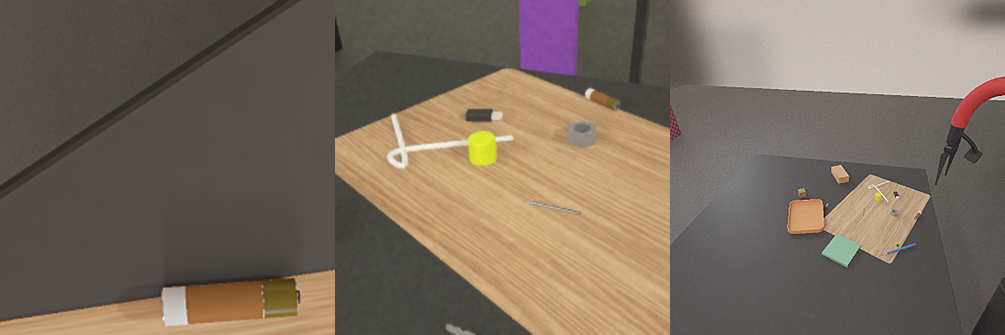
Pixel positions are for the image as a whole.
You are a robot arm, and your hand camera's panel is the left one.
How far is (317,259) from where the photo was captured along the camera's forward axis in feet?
1.150

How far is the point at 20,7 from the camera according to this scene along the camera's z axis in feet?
3.500

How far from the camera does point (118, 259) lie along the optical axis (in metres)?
0.353

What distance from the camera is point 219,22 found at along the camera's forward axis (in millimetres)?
1063

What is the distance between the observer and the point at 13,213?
0.350 meters

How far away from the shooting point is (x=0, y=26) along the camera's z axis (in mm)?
1072

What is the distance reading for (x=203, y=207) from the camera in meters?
0.347
